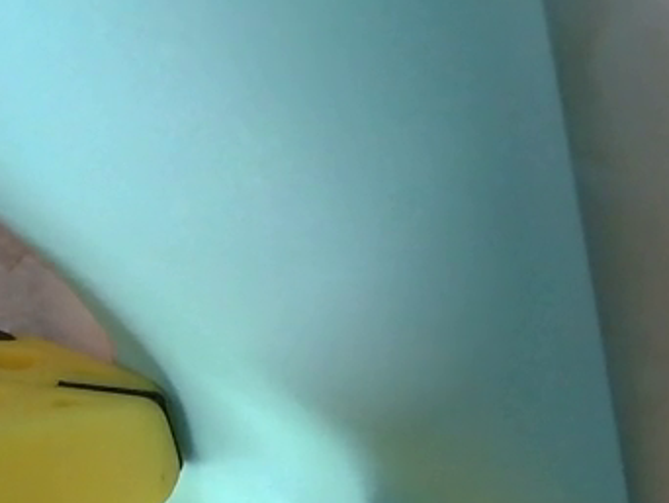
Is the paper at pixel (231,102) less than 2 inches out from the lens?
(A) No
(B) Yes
(A) No
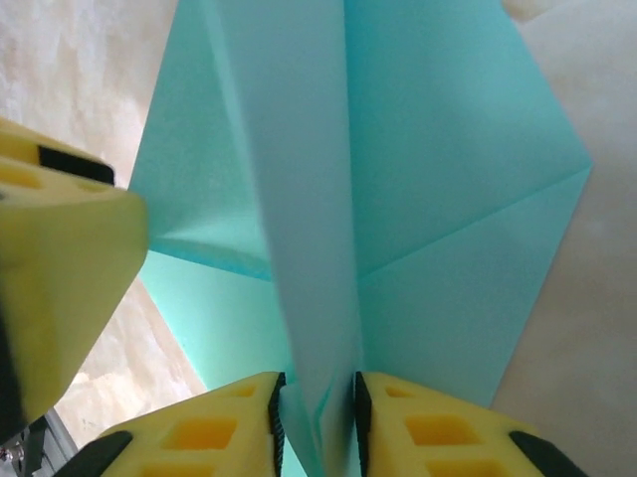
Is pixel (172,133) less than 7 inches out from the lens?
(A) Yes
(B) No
(A) Yes
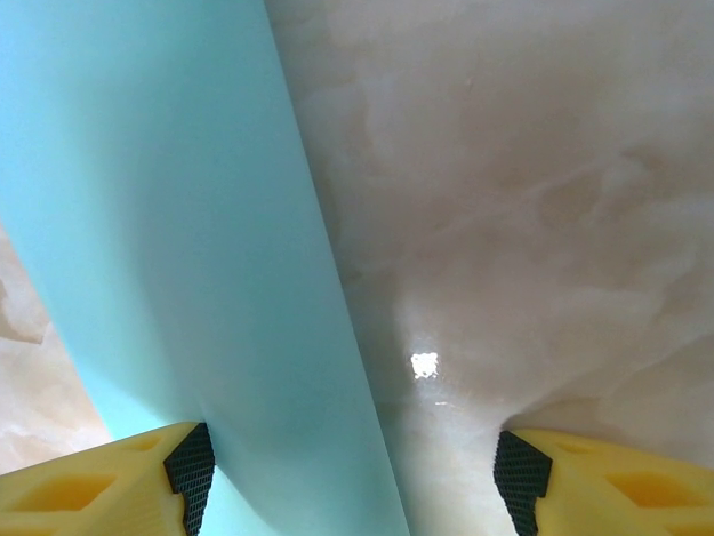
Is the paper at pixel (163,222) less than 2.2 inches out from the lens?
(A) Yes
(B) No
(B) No
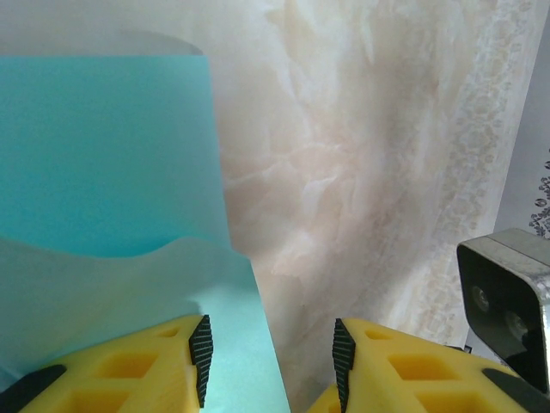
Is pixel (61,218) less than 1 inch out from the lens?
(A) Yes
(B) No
(B) No
